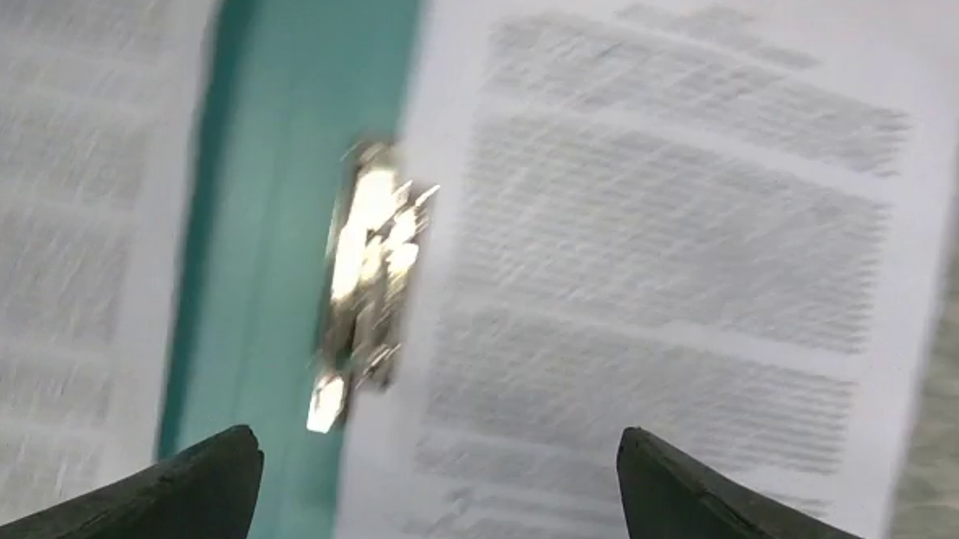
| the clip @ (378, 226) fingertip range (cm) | 10.3 |
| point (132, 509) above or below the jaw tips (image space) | below |
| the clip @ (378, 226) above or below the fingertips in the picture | above |
